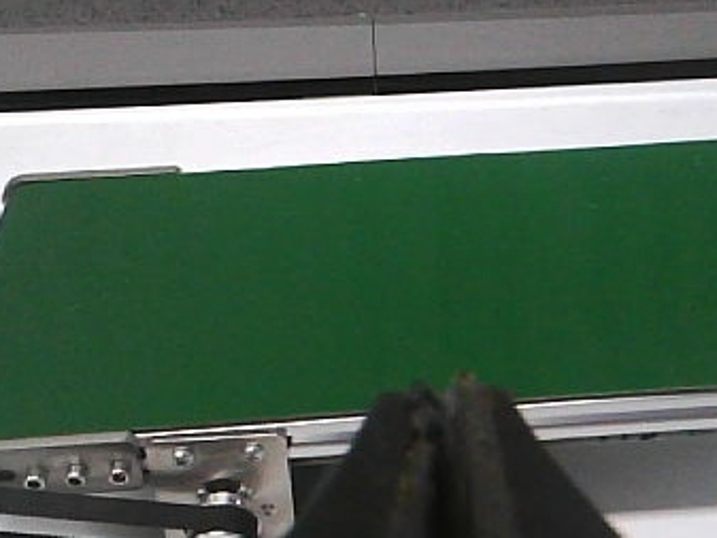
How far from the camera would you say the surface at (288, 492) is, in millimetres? 396 millimetres
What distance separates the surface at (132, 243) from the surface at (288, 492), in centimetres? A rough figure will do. 13 centimetres
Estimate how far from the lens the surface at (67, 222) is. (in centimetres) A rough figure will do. 47 centimetres
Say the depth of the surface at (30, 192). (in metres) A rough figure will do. 0.48 metres
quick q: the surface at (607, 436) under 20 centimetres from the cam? No
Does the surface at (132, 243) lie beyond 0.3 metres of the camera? Yes
